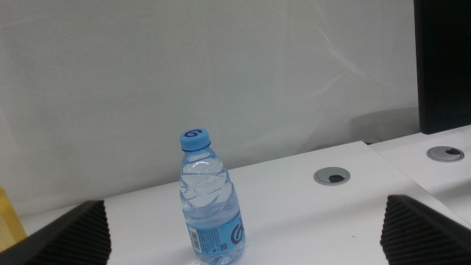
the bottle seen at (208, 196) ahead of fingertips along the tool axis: 22.5 cm
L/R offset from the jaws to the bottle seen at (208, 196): 3.5 cm left
